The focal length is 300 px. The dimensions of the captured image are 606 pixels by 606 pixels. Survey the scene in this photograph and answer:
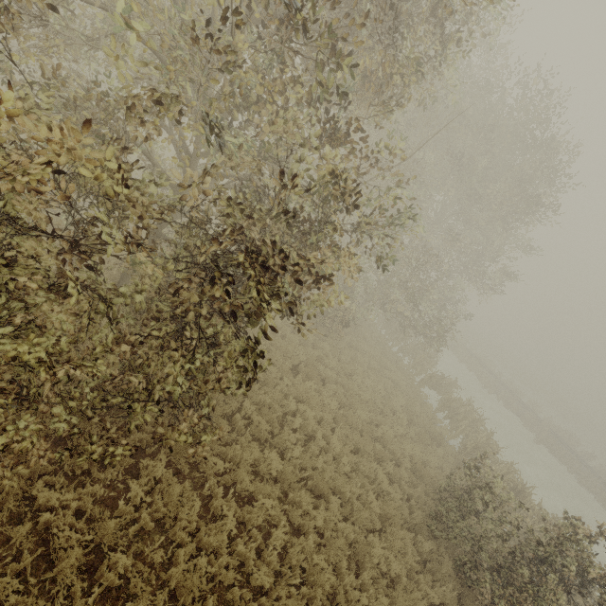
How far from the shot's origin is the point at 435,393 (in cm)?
2120

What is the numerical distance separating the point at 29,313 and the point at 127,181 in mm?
1674

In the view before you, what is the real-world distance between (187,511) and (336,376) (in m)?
8.28

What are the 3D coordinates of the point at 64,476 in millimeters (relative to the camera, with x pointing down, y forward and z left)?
(3049, 5316, 4178)

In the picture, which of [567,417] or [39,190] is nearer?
[39,190]

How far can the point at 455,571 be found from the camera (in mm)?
9375

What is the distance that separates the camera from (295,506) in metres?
7.65

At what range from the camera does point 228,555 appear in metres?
5.96

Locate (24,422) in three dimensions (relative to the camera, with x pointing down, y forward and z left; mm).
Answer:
(1497, 3787, 3485)

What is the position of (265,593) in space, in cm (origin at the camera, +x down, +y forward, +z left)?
(562, 587, 72)

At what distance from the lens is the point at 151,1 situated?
3037 millimetres

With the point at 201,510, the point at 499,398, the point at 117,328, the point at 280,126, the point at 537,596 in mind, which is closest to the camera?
the point at 280,126

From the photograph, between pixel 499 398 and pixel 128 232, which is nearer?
pixel 128 232

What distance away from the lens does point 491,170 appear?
13.9m

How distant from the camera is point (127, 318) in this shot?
164 inches

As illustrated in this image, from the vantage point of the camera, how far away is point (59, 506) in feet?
16.3

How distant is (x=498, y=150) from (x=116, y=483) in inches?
733

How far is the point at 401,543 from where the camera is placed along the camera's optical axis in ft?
26.0

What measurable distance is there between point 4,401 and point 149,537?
11.5 ft

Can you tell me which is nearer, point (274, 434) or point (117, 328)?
point (117, 328)

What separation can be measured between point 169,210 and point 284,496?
24.0ft

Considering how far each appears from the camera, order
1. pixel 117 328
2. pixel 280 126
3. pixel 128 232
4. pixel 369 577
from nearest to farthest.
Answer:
pixel 128 232, pixel 280 126, pixel 117 328, pixel 369 577
